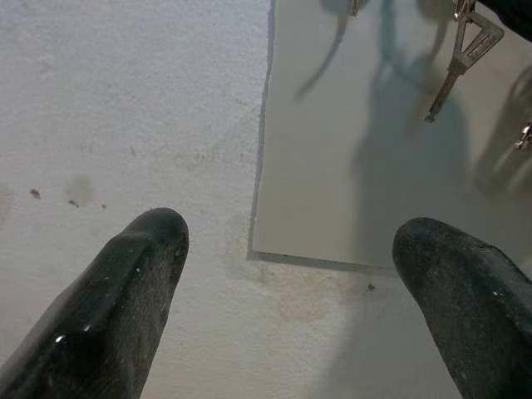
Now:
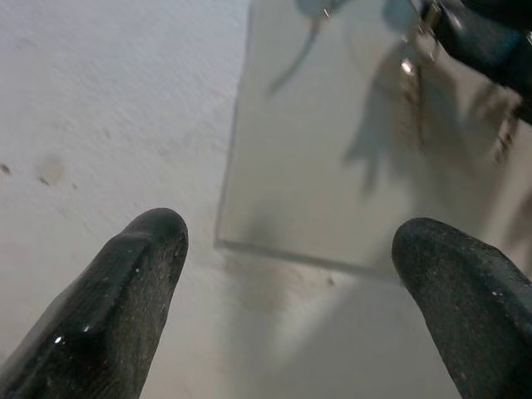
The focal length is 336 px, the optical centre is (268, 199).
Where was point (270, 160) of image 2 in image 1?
[301, 168]
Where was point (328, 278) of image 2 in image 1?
[368, 284]
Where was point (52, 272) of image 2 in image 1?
hidden
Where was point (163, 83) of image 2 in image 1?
[186, 96]
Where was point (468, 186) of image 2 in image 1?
[513, 181]
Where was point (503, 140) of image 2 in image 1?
out of view
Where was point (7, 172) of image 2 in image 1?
[37, 196]
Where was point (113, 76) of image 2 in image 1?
[135, 92]
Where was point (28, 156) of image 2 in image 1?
[56, 179]
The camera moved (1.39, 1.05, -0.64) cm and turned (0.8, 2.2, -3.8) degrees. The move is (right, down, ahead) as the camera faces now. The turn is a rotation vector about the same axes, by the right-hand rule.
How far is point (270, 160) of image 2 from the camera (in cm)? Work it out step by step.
In image 1: (301, 168)
Lens distortion: small
Without the rotation = (301, 168) rotated by (-0.8, -2.2, 3.8) degrees = (290, 175)
Shift in x = 290 - 270 = 20 px
Pixels from centre = 290 - 268 = 22 px
Depth = (focal length * move right - pixels from centre * move ahead) / shift = (336 * 1.39 - 22 * (-0.64)) / 20 = (467.04 - (-14.08)) / 20 = 481.12 / 20 = 24.1 cm
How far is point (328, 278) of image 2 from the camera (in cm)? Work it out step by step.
In image 1: (368, 284)
Lens distortion: small
Without the rotation = (368, 284) rotated by (-0.8, -2.2, 3.8) degrees = (349, 294)
Shift in x = 349 - 328 = 21 px
Pixels from centre = 349 - 268 = 81 px
Depth = (focal length * move right - pixels from centre * move ahead) / shift = (336 * 1.39 - 81 * (-0.64)) / 21 = (467.04 - (-51.84)) / 21 = 518.88 / 21 = 24.7 cm
